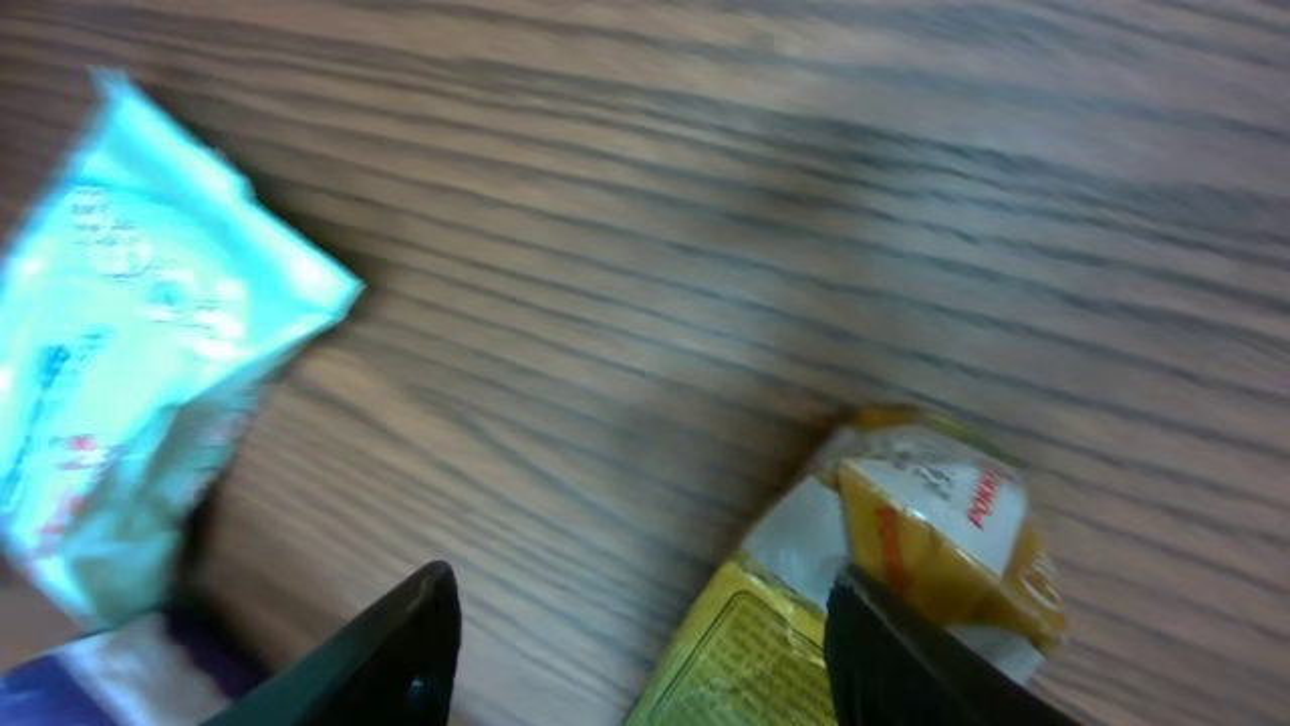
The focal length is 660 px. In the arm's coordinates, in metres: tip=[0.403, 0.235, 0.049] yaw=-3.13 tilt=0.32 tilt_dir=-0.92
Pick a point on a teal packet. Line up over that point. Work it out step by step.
Teal packet: pixel (168, 291)
Where the gripper would land: (688, 470)
Error right in the image: about -0.117 m
Error up in the image: about 0.040 m
Image right, in the arm's axes = (cos(yaw), sin(yaw)) = (cos(-3.13), sin(-3.13)) = (-1.000, -0.012)
Image up, in the arm's axes = (-sin(yaw), cos(yaw)) = (0.012, -1.000)
Move = error right * image right + error up * image up = -0.117 * (-1.000, -0.012) + 0.040 * (0.012, -1.000) = (0.117, -0.039) m
Goal = tip + move = (0.403, 0.235) + (0.117, -0.039) = (0.520, 0.196) m
Distance to move = sqrt(0.117^2 + (-0.039)^2) = 0.123 m
Lined up already (within 0.02 m)? 0.123 >= 0.02, so no
